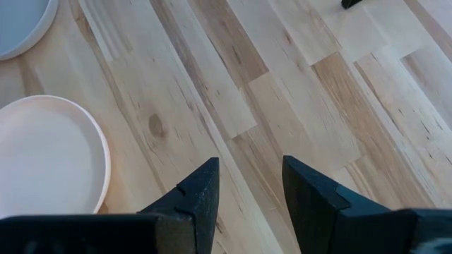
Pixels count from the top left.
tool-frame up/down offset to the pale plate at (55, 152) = 7.7 cm down
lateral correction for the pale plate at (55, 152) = left
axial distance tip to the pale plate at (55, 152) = 16.4 cm
